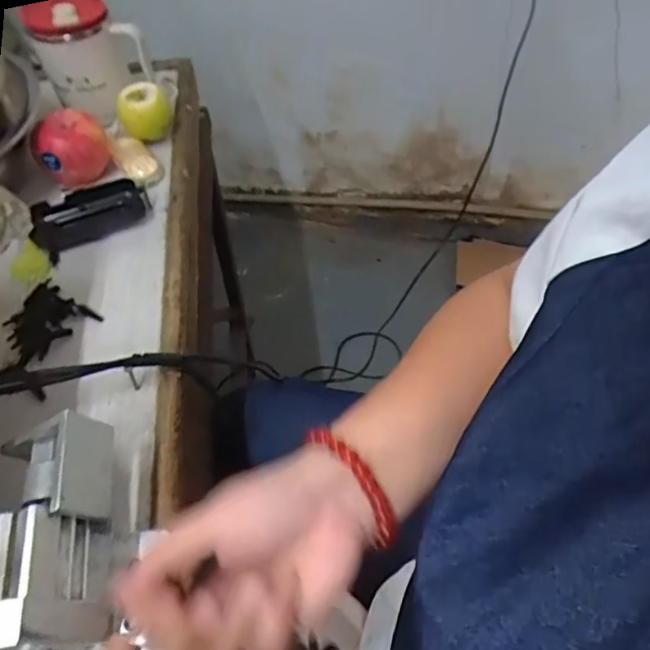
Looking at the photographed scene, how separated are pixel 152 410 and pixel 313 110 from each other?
93.4 cm

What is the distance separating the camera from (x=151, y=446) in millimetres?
425

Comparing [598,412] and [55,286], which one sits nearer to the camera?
[598,412]

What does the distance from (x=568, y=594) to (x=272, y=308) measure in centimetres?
121.2

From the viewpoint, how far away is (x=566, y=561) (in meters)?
0.198

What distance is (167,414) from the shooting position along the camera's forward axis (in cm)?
43.8

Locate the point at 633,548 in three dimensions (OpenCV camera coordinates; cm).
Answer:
(9.9, 7.2, 18.4)

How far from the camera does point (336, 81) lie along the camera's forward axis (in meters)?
1.080

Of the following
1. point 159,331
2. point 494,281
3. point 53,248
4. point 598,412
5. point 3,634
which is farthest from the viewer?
point 53,248

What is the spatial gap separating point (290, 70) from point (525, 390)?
1027mm

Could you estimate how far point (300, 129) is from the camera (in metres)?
1.290

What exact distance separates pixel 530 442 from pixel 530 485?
0.017m

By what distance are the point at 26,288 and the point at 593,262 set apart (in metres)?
0.483

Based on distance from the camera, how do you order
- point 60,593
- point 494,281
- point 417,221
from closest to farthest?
point 60,593 < point 494,281 < point 417,221

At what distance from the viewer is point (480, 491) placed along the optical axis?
0.784ft

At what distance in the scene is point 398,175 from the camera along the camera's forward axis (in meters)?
1.346

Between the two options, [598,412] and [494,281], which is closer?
[598,412]

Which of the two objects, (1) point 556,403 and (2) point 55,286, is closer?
(1) point 556,403

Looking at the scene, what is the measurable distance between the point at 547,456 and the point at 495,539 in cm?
4.2

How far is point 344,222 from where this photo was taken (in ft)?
4.866

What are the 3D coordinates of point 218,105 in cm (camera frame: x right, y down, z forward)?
(-23.5, -48.4, 126.6)

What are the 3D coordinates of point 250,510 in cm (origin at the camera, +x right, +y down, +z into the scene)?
(-3.7, 9.2, 28.4)

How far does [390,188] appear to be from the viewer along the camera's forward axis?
1.395 metres
